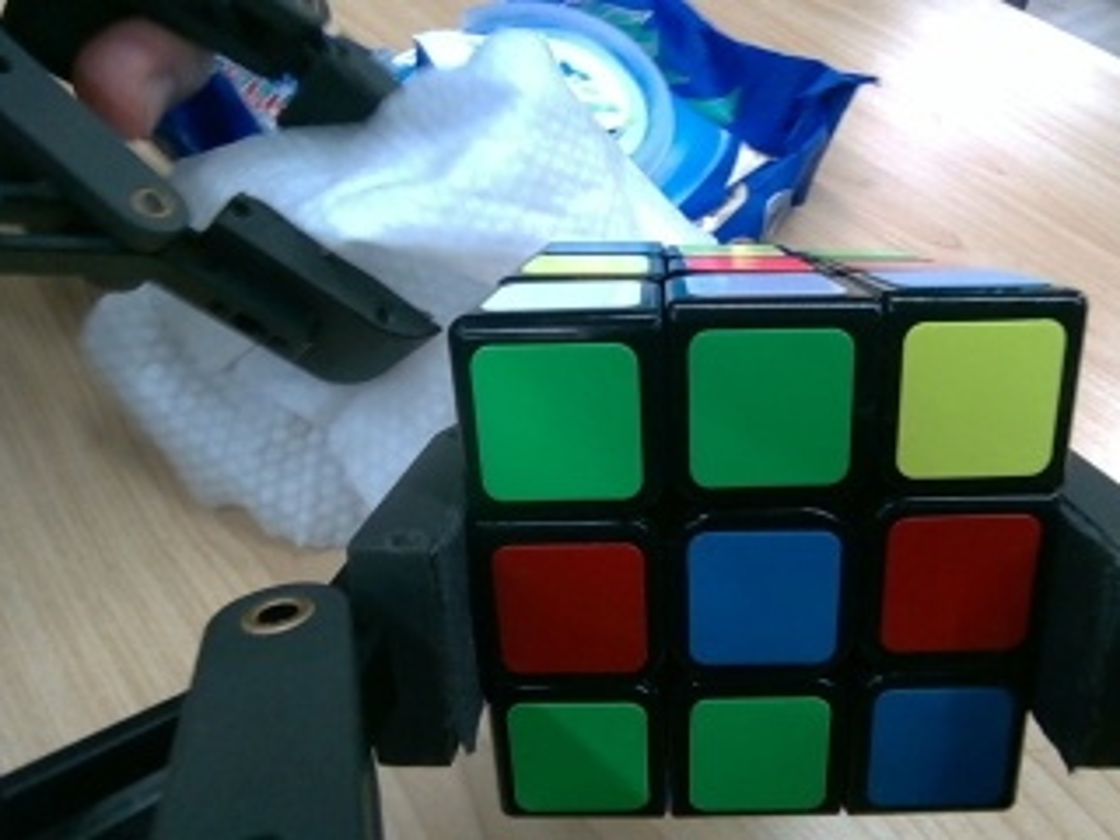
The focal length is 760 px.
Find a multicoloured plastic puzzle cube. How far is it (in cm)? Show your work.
Position in the image: (768, 540)
Endpoints: (470, 530), (1048, 530)
Size in pixels = 1048 - 470 = 578 px
Actual size ~ 5.7 cm
Distance from the camera = focal length * actual size / size in pixels = 760 * 5.7 / 578 = 7.5 cm
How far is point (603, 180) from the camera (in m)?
0.147
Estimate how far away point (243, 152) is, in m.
0.140
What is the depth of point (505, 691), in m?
0.078
